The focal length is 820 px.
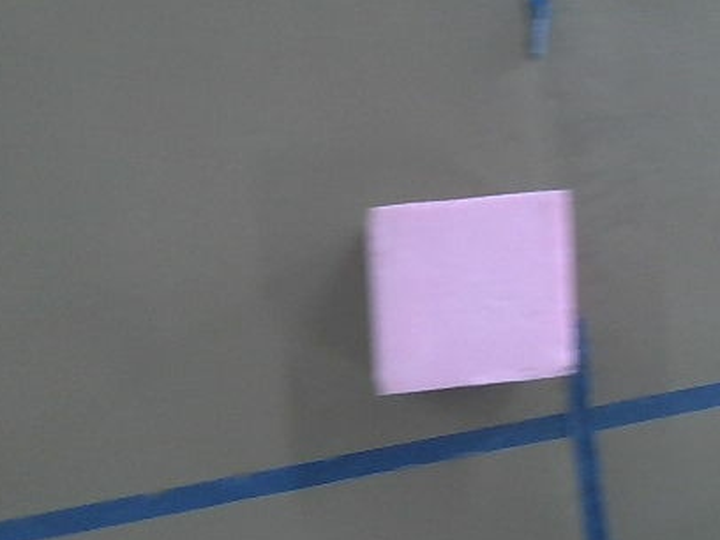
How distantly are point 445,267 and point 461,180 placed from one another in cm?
7.0

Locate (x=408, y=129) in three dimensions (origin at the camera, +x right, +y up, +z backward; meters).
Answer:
(0.019, 0.054, -0.320)

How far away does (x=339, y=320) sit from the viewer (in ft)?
1.040

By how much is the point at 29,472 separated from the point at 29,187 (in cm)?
10.5

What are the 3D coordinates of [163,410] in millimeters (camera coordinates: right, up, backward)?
(-74, -53, -314)

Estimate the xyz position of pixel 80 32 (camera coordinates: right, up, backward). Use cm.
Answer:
(-10.2, 8.7, -31.9)

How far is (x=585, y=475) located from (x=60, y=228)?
0.221 m

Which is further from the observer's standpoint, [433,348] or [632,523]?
[632,523]

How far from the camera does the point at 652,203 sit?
322 mm

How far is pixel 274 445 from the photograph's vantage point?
0.314 meters

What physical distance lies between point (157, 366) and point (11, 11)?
14.0cm

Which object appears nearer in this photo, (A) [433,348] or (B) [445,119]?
(A) [433,348]

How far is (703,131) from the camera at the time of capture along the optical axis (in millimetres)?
323

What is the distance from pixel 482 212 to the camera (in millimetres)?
261

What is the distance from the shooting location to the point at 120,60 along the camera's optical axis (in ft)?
1.047

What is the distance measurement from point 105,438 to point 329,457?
0.274 feet

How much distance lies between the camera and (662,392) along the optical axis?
318 mm

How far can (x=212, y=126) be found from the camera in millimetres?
319

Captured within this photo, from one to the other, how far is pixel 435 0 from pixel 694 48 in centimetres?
10.6

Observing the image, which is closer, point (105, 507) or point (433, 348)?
point (433, 348)

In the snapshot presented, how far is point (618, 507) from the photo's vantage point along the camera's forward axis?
0.316 metres
